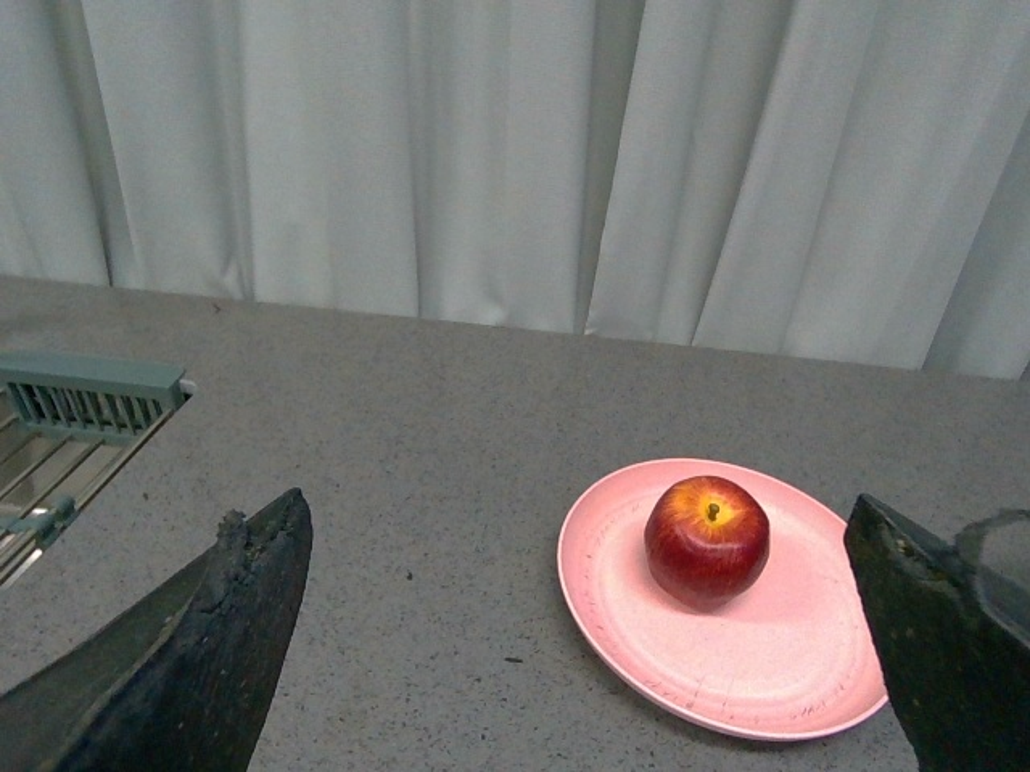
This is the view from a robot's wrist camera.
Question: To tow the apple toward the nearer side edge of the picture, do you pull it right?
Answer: yes

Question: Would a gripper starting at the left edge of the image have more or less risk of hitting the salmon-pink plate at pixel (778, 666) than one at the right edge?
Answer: less

